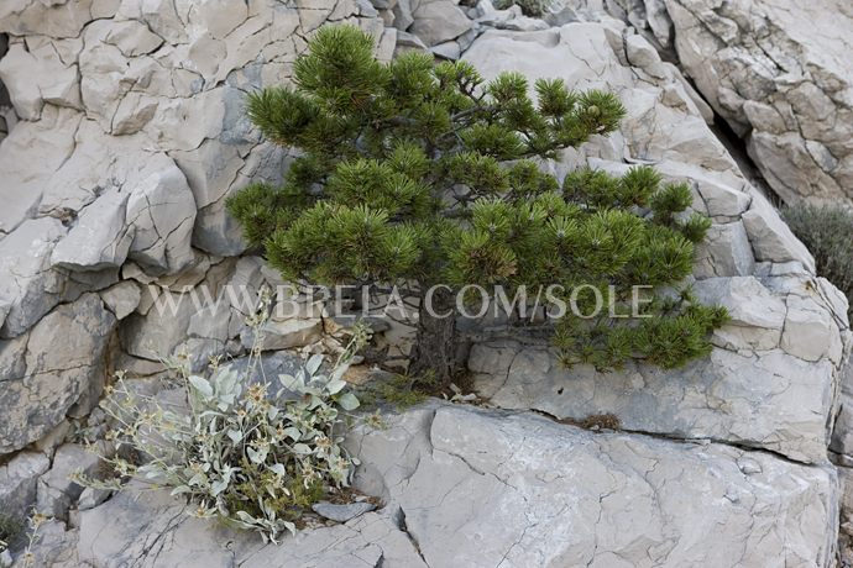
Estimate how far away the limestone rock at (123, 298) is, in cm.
439.5
